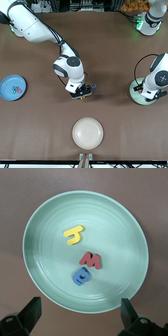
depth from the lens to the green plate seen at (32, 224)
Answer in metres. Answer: Around 0.218 m
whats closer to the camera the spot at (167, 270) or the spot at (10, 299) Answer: The spot at (167, 270)
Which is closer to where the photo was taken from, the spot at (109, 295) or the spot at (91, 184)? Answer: The spot at (91, 184)
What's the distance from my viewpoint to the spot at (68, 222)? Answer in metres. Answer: Around 0.222 m
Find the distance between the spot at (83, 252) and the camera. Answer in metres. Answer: Around 0.232 m
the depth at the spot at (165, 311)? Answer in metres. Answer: Around 0.230 m
